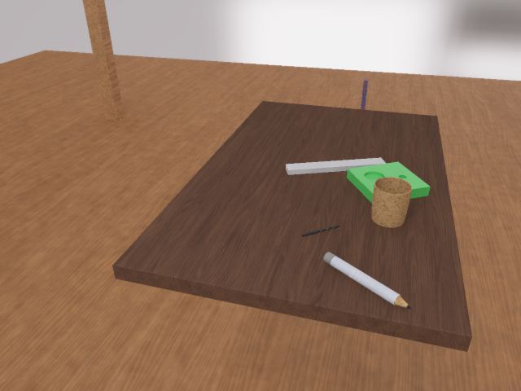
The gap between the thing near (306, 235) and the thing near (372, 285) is 6.4 centimetres.
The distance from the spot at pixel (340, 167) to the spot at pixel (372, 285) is 36.6 centimetres.
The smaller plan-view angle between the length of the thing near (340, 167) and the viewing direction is 82 deg.
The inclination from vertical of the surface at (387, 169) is 90 deg.
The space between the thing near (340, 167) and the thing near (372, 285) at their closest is 28.0 centimetres.
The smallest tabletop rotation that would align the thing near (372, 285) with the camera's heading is 41 deg.
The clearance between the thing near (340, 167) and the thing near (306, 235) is 19.8 centimetres.
